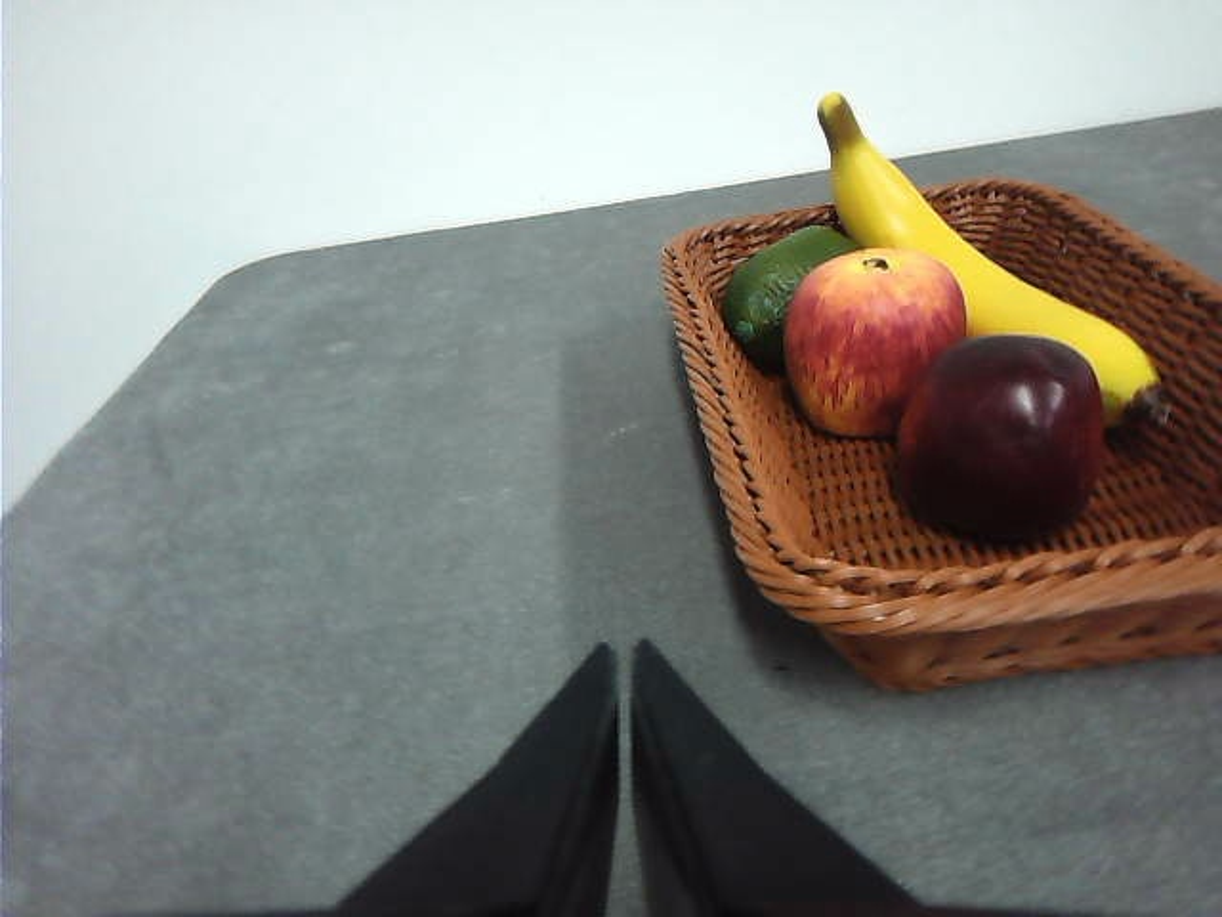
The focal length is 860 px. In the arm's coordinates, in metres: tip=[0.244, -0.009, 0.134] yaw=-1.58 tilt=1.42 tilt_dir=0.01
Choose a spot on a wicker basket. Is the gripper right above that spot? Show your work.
Wicker basket: pixel (917, 612)
Where the gripper would land: below the image
Error right in the image ≈ 0.061 m
Error up in the image ≈ 0.068 m
Image right, in the arm's axes = (cos(yaw), sin(yaw)) = (cos(-1.58), sin(-1.58)) = (-0.009, -1.000)
Image up, in the arm's axes = (-sin(yaw), cos(yaw)) = (1.000, -0.009)
Move = error right * image right + error up * image up = 0.061 * (-0.009, -1.000) + 0.068 * (1.000, -0.009) = (0.067, -0.062) m
Goal = tip + move = (0.244, -0.009) + (0.067, -0.062) = (0.311, -0.071) m
Distance to move = sqrt(0.067^2 + (-0.062)^2) = 0.091 m
Lined up (within 0.02 m)? 0.091 >= 0.02, so no
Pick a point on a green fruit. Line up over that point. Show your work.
Green fruit: pixel (774, 287)
Where the gripper would land: below the image
Error right in the image ≈ 0.060 m
Error up in the image ≈ 0.278 m
Image right, in the arm's axes = (cos(yaw), sin(yaw)) = (cos(-1.58), sin(-1.58)) = (-0.009, -1.000)
Image up, in the arm's axes = (-sin(yaw), cos(yaw)) = (1.000, -0.009)
Move = error right * image right + error up * image up = 0.060 * (-0.009, -1.000) + 0.278 * (1.000, -0.009) = (0.277, -0.063) m
Goal = tip + move = (0.244, -0.009) + (0.277, -0.063) = (0.521, -0.072) m
Distance to move = sqrt(0.277^2 + (-0.063)^2) = 0.284 m
Lined up already (within 0.02 m)? 0.284 >= 0.02, so no
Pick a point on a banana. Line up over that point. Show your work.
Banana: pixel (974, 268)
Where the gripper would land: below the image
Error right in the image ≈ 0.144 m
Error up in the image ≈ 0.268 m
Image right, in the arm's axes = (cos(yaw), sin(yaw)) = (cos(-1.58), sin(-1.58)) = (-0.009, -1.000)
Image up, in the arm's axes = (-sin(yaw), cos(yaw)) = (1.000, -0.009)
Move = error right * image right + error up * image up = 0.144 * (-0.009, -1.000) + 0.268 * (1.000, -0.009) = (0.267, -0.146) m
Goal = tip + move = (0.244, -0.009) + (0.267, -0.146) = (0.511, -0.155) m
Distance to move = sqrt(0.267^2 + (-0.146)^2) = 0.304 m
Lined up already (within 0.02 m)? 0.304 >= 0.02, so no
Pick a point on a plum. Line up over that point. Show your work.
Plum: pixel (997, 432)
Where the gripper would land: below the image
Error right in the image ≈ 0.109 m
Error up in the image ≈ 0.147 m
Image right, in the arm's axes = (cos(yaw), sin(yaw)) = (cos(-1.58), sin(-1.58)) = (-0.009, -1.000)
Image up, in the arm's axes = (-sin(yaw), cos(yaw)) = (1.000, -0.009)
Move = error right * image right + error up * image up = 0.109 * (-0.009, -1.000) + 0.147 * (1.000, -0.009) = (0.146, -0.110) m
Goal = tip + move = (0.244, -0.009) + (0.146, -0.110) = (0.390, -0.119) m
Distance to move = sqrt(0.146^2 + (-0.110)^2) = 0.183 m
Lined up already (within 0.02 m)? 0.183 >= 0.02, so no
